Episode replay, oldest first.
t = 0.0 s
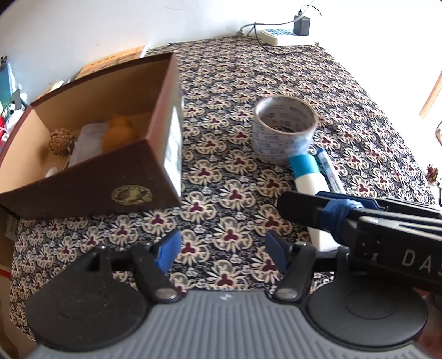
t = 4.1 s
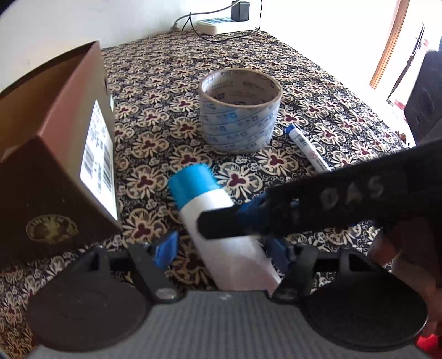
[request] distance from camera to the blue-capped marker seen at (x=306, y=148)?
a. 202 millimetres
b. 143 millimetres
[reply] a
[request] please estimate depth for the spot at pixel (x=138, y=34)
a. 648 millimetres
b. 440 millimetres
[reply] b
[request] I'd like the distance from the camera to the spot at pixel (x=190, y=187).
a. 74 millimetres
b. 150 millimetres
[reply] b
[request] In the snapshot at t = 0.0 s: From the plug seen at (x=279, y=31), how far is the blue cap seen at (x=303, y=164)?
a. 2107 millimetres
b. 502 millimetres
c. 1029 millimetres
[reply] b
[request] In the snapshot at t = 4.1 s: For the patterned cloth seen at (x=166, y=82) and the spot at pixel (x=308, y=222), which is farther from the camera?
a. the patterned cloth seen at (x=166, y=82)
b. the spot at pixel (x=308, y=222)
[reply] a
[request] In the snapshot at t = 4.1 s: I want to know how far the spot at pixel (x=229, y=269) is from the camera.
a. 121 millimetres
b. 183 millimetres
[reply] a
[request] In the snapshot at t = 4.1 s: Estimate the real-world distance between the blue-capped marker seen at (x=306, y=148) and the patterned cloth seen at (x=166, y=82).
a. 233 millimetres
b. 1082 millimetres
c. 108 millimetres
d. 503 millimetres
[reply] a
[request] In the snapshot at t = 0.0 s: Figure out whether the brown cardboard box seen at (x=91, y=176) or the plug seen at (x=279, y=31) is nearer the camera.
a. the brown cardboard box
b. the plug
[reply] a
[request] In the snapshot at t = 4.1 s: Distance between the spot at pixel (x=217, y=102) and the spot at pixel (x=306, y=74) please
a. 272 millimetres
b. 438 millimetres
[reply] a
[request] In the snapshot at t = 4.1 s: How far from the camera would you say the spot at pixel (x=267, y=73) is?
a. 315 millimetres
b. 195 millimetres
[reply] a
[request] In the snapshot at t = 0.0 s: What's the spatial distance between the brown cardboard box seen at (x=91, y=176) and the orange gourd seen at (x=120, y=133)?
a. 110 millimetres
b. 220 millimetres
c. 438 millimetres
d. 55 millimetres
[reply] a
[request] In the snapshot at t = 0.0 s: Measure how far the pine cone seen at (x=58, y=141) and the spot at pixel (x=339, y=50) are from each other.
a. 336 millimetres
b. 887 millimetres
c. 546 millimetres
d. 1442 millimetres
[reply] b
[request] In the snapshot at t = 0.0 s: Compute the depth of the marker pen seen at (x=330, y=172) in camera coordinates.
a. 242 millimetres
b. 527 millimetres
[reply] a
